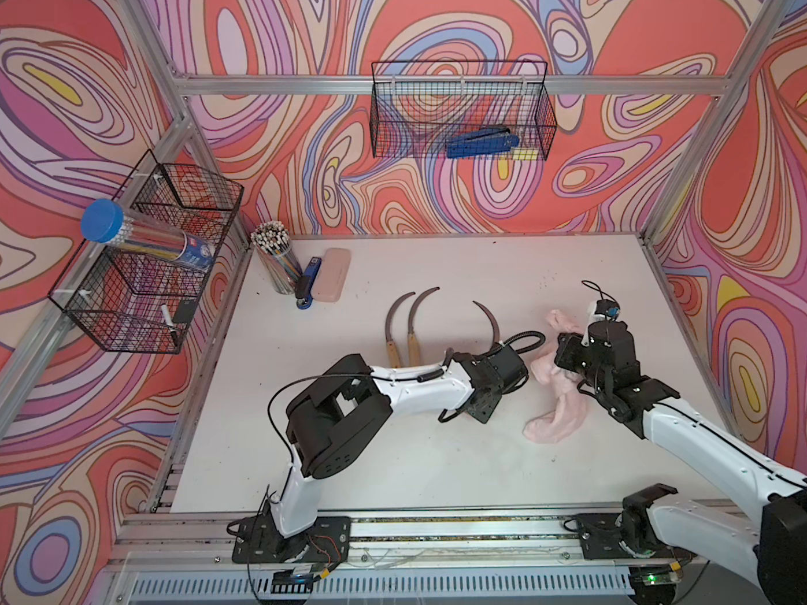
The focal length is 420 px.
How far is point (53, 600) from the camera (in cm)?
63.1
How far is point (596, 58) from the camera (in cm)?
89.6
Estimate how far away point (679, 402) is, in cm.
58.7
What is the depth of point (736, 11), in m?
0.821
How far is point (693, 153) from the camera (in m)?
1.035
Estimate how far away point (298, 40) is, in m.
0.864
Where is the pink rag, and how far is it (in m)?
(569, 418), 0.823 m
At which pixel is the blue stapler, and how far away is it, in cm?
(314, 264), 111.2 cm
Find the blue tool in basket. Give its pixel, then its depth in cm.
(488, 141), 92.4 cm
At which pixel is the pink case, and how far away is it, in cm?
(331, 275), 109.8 cm
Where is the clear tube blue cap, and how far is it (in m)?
(104, 221), 0.627 m
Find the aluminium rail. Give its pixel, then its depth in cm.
(396, 558), 74.1 cm
